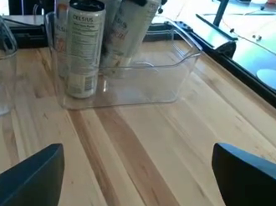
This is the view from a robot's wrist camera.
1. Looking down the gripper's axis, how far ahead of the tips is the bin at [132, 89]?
The bin at [132, 89] is 372 millimetres ahead.
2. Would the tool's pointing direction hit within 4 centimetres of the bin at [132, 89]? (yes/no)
No
